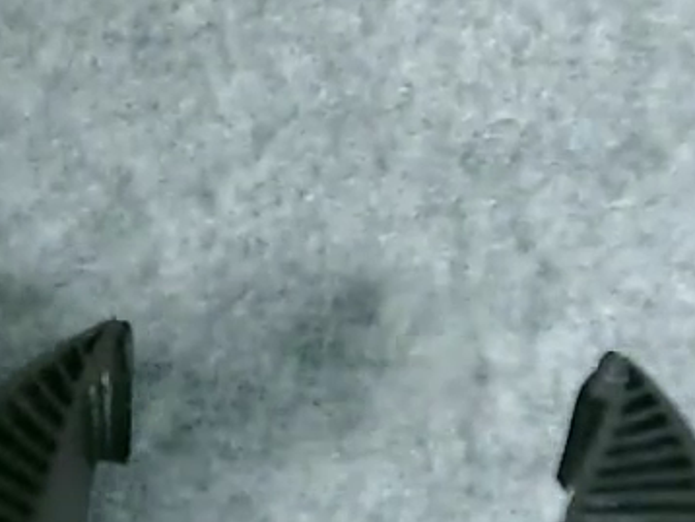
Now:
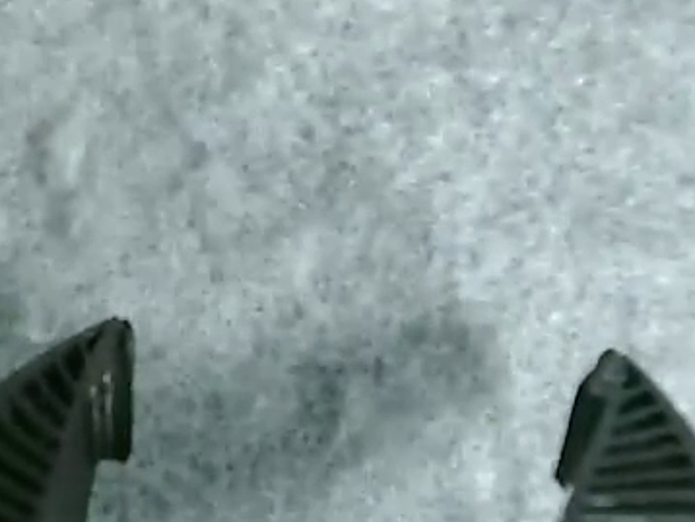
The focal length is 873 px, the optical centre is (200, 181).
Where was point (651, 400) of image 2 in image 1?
on the gripper
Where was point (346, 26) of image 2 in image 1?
[649, 302]
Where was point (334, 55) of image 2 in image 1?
[632, 325]
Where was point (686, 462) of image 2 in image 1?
on the gripper
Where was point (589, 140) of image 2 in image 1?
out of view
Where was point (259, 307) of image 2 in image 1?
out of view
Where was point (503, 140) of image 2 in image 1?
out of view
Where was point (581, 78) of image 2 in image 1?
out of view
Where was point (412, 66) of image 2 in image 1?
out of view
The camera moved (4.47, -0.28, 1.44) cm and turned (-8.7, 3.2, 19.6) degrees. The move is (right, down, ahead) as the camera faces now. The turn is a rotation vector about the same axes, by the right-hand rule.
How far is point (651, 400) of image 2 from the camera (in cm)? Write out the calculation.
Match in image 1: it moves with the camera, so can't triangulate
Depth by eye ≈ 10.3 cm
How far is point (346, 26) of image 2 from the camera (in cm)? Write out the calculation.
Match in image 1: (649, 302)
Lens distortion: small
Without the rotation = (649, 302) rotated by (8.7, -3.2, -19.6) degrees = (583, 24)
Shift in x = 583 - 346 = 237 px
Pixels from centre = 583 - 200 = 383 px
Depth = (focal length * move right - pixels from centre * move ahead) / shift = (873 * 4.47 - 383 * 1.44) / 237 = (3902.31 - 551.52) / 237 = 3350.79 / 237 = 14.1 cm
